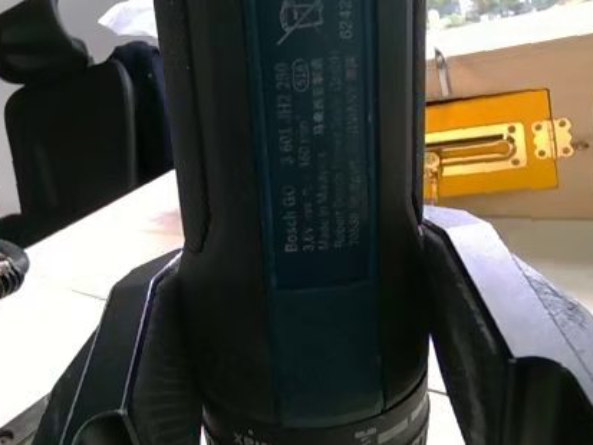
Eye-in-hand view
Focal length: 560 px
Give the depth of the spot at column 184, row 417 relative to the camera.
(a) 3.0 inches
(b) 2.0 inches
(a)
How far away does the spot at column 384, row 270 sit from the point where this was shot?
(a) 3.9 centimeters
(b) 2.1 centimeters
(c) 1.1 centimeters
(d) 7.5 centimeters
(d)
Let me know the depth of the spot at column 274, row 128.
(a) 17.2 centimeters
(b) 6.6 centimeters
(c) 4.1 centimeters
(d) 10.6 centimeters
(b)
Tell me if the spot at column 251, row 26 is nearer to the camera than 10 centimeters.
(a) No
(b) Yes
(b)
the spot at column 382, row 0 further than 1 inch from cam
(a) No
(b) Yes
(b)
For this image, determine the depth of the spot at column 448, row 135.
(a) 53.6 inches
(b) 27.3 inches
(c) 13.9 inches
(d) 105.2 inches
(c)
